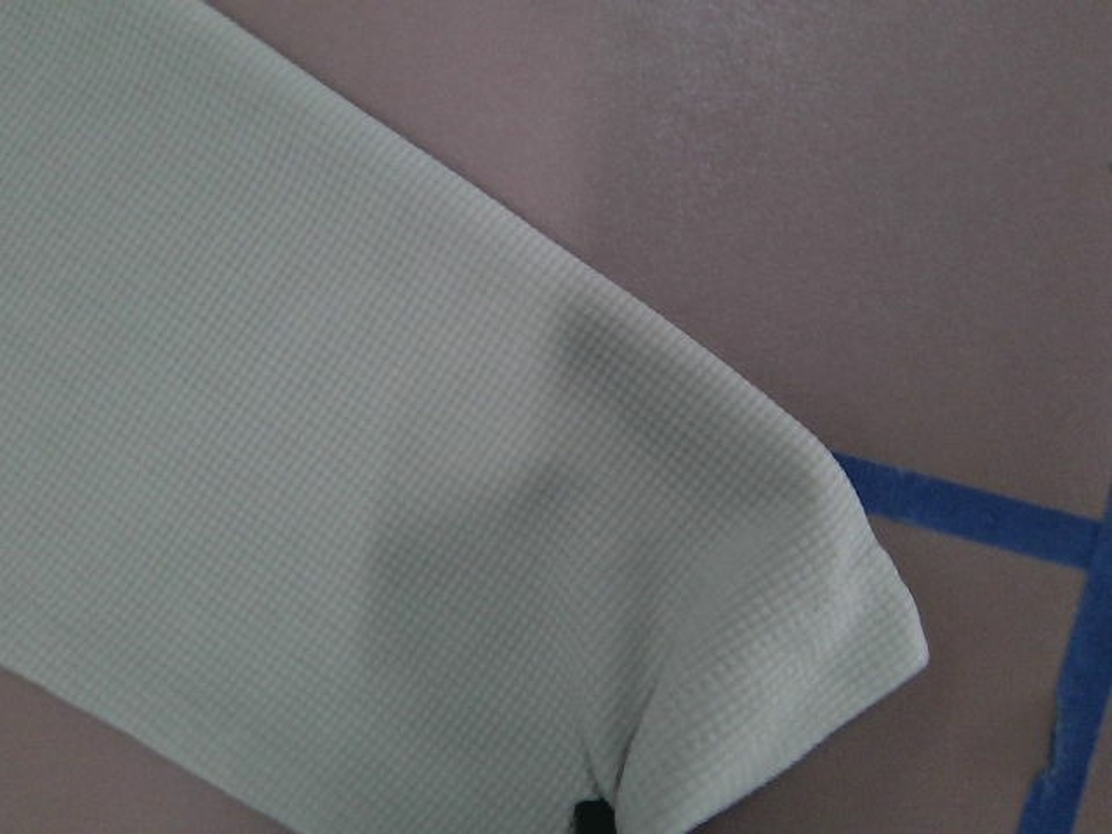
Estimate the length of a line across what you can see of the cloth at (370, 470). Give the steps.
Real span ≈ 13.2 cm
Edges: (174, 759), (533, 230)
Span in pixels = √((533 - 174)² + (759 - 230)²) = 639 px
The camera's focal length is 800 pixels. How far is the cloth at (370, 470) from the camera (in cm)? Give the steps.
Depth = focal length · real span / span in pixels = 800 · 13.2 / 639 = 16.5 cm
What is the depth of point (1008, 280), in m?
0.157
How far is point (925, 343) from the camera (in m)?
0.158
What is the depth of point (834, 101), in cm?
16.0
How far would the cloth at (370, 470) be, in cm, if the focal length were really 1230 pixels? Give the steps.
Depth = focal length · real span / span in pixels = 1230 · 13.2 / 639 = 25.4 cm
